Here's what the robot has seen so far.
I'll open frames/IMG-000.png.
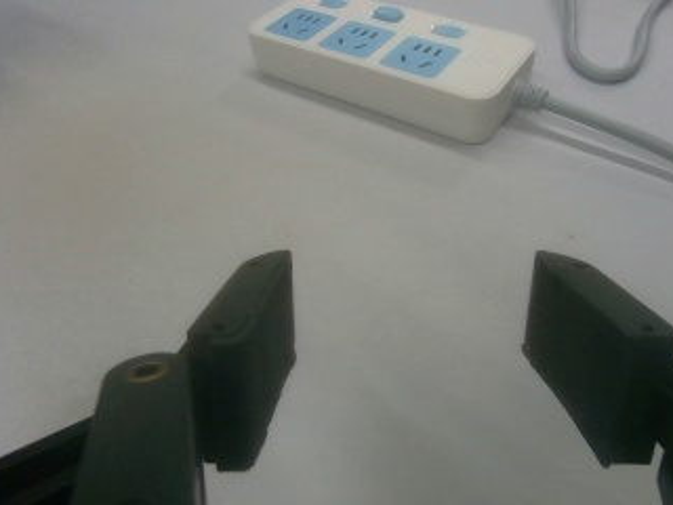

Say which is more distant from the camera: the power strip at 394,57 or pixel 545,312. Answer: The power strip at 394,57.
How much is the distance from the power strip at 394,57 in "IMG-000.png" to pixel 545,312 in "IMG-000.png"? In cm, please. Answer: approx 19.8 centimeters
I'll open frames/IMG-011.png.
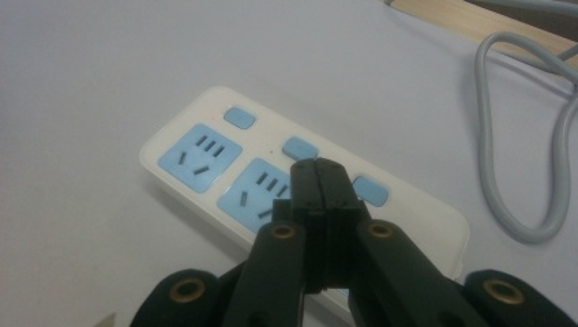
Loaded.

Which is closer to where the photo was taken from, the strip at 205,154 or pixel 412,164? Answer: The strip at 205,154 sits closer.
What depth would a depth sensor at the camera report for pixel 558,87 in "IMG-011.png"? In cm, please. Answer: Around 22.9 centimeters.
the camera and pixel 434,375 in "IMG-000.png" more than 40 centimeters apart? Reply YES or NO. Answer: NO
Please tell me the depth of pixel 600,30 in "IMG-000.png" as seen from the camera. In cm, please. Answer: 29.8 centimeters.
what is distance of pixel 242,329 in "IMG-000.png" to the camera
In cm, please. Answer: It's about 7.1 centimeters away.
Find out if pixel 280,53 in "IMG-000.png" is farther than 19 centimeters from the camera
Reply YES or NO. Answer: YES
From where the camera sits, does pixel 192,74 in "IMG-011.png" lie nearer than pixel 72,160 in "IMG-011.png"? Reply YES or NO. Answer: NO
